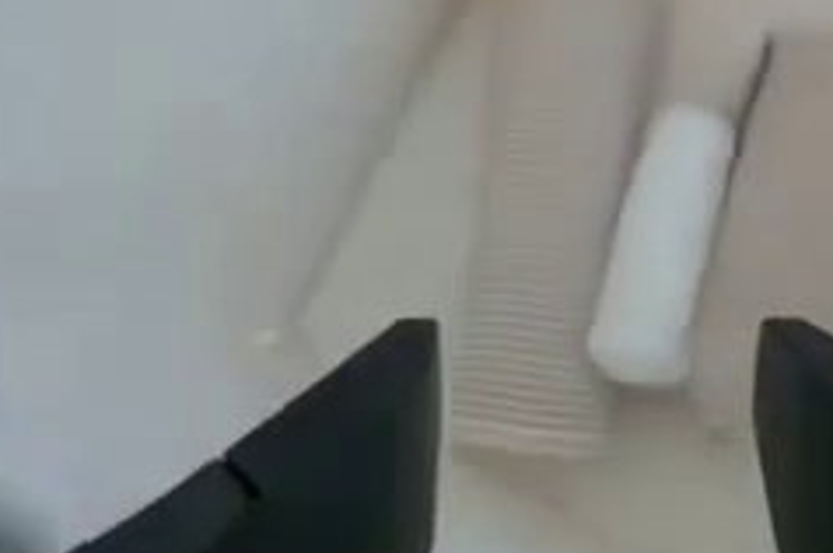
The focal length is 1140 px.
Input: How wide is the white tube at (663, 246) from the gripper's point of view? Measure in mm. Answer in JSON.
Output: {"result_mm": 28}
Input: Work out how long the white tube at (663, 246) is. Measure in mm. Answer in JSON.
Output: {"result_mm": 87}
